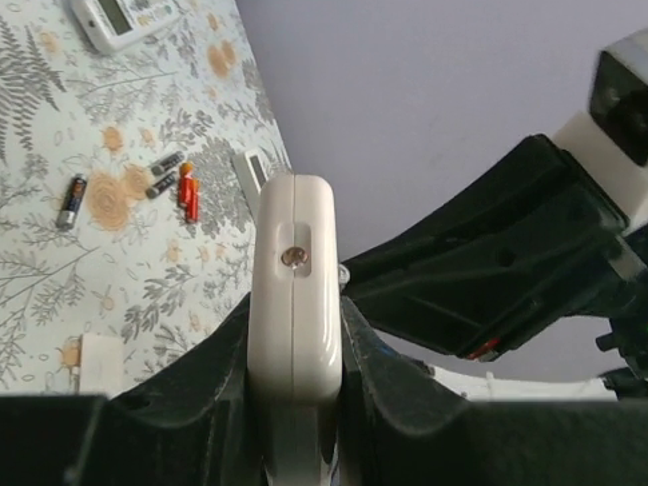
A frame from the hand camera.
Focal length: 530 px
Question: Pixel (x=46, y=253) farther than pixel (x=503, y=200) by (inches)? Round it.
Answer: 4 inches, approximately.

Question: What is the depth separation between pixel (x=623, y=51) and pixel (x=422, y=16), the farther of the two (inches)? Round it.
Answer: It's 18 inches deeper.

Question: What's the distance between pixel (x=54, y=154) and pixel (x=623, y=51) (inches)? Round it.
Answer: I get 13 inches.

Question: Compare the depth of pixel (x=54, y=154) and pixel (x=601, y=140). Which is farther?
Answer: pixel (x=54, y=154)

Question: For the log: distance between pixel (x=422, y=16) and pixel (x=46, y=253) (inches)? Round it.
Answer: Just about 22 inches.

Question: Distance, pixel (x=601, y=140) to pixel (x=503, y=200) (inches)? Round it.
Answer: It comes to 2 inches.

